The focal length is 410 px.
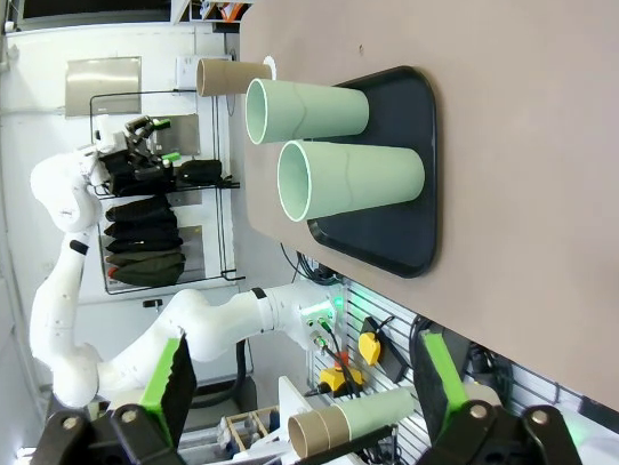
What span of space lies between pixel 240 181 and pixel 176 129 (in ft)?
2.752

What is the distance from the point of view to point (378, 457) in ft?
2.747

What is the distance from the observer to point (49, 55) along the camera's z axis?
333.8 cm

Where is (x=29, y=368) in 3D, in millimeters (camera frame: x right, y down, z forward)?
(-3010, 1486, 3587)

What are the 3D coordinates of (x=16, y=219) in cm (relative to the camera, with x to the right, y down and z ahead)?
(-300.4, -12.2, 351.8)

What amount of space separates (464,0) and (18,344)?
4746mm

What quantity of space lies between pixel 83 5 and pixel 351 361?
4.388m

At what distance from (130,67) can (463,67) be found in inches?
159.55

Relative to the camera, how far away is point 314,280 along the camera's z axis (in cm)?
103.3

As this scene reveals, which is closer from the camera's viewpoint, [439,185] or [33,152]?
[439,185]

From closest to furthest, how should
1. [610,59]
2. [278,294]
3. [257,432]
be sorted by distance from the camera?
[610,59] < [278,294] < [257,432]

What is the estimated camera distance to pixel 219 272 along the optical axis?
4.158m

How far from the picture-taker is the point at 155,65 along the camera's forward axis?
3.739m

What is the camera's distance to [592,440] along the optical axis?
1.305ft

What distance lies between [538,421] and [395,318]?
2.398 ft

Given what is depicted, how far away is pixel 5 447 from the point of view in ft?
8.593

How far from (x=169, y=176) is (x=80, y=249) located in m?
2.974

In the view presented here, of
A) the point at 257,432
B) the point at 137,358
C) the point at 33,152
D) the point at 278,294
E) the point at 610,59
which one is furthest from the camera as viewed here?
the point at 33,152

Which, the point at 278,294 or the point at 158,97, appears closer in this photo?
the point at 278,294

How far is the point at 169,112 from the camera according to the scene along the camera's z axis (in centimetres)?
386.1

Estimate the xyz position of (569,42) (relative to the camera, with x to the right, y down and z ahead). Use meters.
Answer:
(0.223, -0.160, 0.278)

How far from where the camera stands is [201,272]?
4.090 meters

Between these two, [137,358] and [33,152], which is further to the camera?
[33,152]
